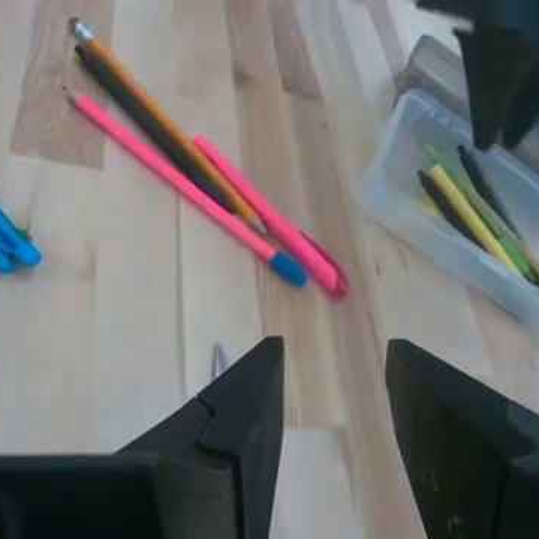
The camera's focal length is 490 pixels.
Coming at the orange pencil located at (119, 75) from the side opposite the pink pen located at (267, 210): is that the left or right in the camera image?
left
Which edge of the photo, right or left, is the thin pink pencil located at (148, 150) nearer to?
left
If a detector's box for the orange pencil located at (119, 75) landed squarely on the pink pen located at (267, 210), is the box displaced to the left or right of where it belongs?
right
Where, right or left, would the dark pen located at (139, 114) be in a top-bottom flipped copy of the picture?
left
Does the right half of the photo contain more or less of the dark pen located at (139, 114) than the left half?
less
